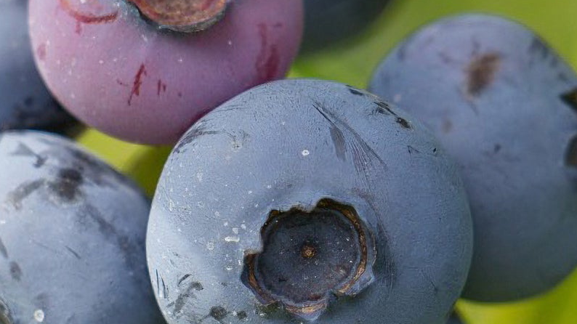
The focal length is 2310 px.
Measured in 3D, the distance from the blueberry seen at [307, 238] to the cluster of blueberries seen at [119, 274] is 1 cm.
